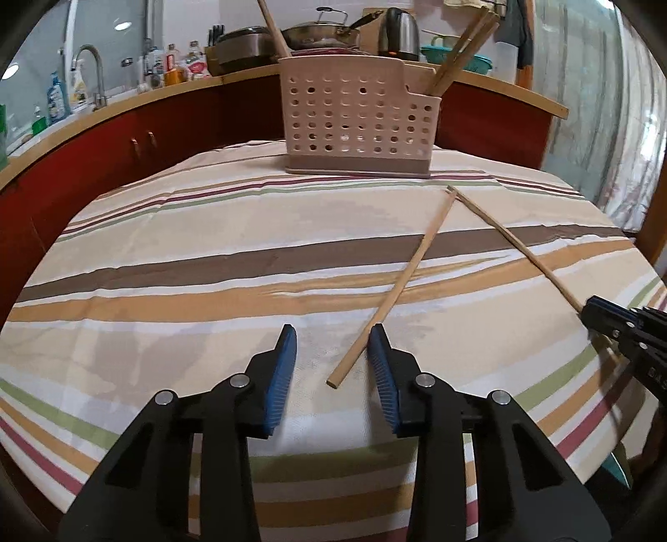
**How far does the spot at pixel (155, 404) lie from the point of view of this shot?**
Around 0.060 m.

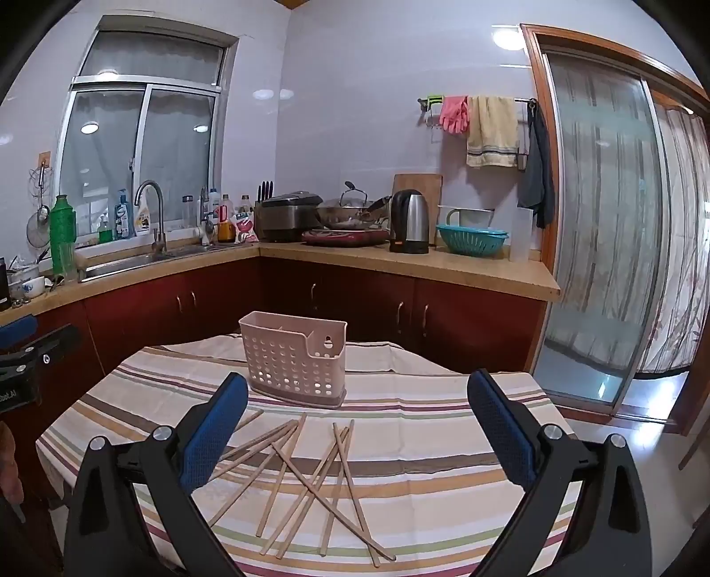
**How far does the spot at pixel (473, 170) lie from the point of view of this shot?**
Around 1.093 m.

